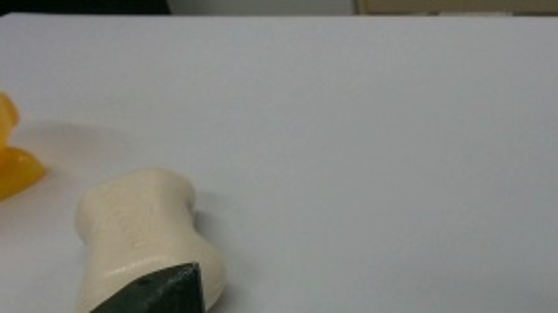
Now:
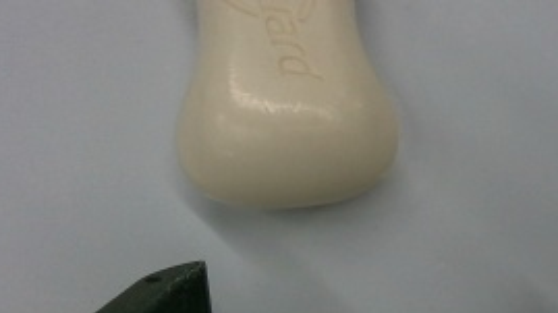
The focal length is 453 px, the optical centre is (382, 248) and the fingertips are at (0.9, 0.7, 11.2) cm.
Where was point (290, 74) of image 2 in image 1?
[137, 248]
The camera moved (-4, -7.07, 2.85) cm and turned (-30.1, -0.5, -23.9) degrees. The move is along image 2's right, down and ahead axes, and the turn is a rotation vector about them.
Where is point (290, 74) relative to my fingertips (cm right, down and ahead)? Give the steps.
Same point in image 1: (137, 248)
Lens distortion: small
With the camera's turn undone = (137, 248) rotated by (30.1, 0.5, 23.9) degrees = (170, -139)
Shift in y = -139 - 74 = -213 px
Pixels from centre = -139 - 248 = -387 px
Depth = (focal length * move down - pixels from centre * move ahead) / shift = (453 * (-7.07) - (-387) * 2.85) / (-213) = (-3202.71 - (-1102.95)) / (-213) = -2099.76 / (-213) = 9.9 cm
Right of the camera = (x - centre x) * depth / focal length = (290 - 382) * 9.9 / 453 = -2.0 cm
Down from the camera = (y - centre y) * depth / focal length = (74 - 248) * 9.9 / 453 = -3.8 cm
From the fingertips = (right, down, depth) - fingertips = (-2.0, -3.8, 9.9) - (0.9, 0.7, 11.2) = (-2.9, -4.5, -1.3) cm
If I closed now, would that point be between the fingertips? no
